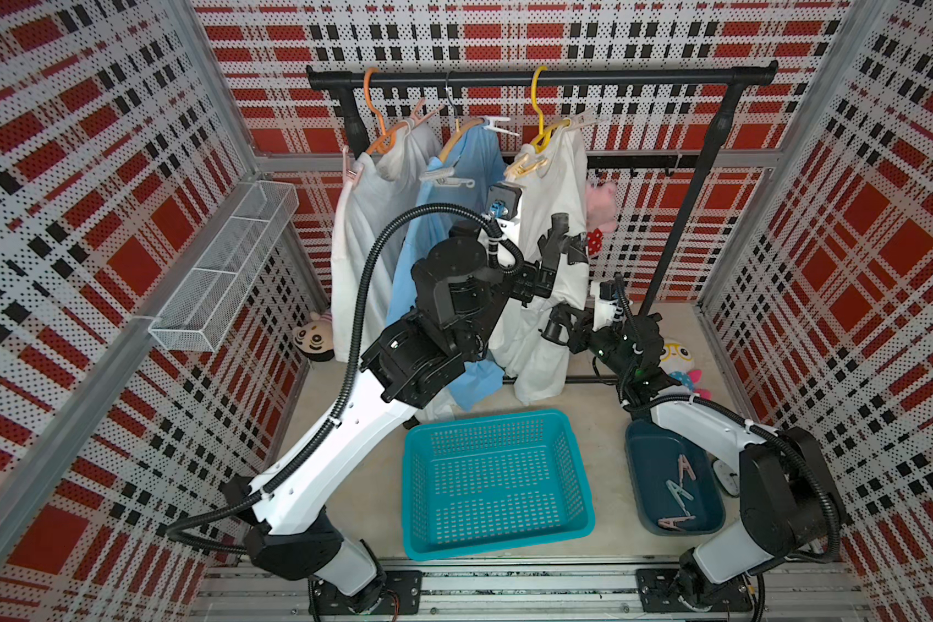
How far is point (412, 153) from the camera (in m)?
0.729
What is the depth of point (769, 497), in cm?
44.8
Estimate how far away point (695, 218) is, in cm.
106.8
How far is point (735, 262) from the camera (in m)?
1.115
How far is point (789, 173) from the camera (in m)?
0.920
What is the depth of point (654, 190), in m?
1.002
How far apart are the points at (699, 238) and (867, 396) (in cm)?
54.9
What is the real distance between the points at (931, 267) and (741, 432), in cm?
44.4
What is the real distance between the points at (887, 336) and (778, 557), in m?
0.491
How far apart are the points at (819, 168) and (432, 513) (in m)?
1.082
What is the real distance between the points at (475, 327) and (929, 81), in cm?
81.8
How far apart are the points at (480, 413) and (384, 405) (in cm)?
61.8
